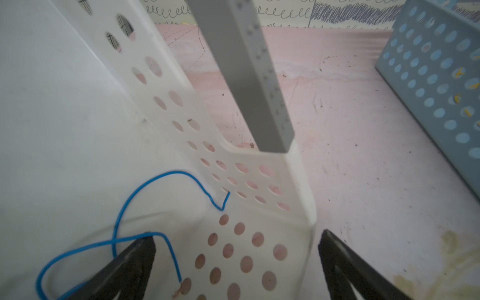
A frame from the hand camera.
For the tool tip to get to the blue basket at column 427, row 65, move it 20 cm right, 8 cm up and 13 cm forward.
